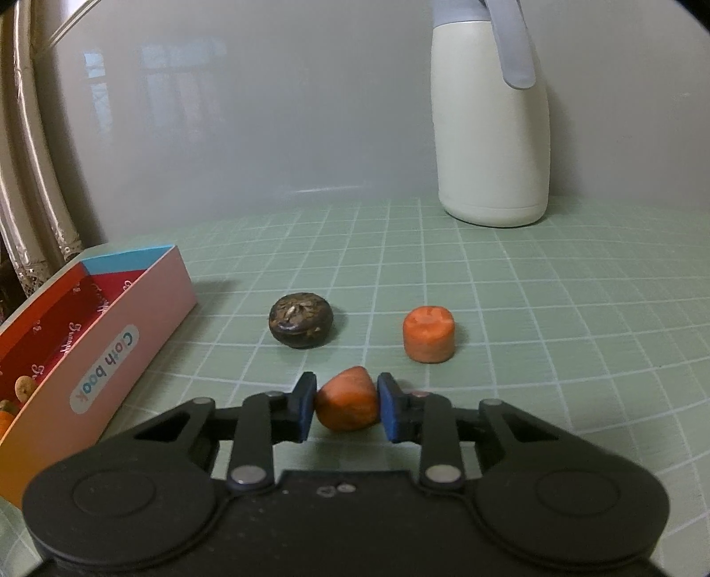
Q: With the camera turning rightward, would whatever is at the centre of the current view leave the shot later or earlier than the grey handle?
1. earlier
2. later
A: 1.
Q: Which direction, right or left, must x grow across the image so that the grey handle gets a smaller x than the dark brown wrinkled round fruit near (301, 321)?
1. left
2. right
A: 1.
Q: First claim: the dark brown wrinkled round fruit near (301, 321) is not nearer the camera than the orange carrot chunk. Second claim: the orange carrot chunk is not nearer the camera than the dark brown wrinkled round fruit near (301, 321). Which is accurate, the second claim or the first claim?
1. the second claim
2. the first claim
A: 2.
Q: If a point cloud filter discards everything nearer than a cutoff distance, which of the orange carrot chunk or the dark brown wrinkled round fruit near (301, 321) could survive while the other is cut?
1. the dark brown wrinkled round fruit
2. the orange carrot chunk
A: 1.
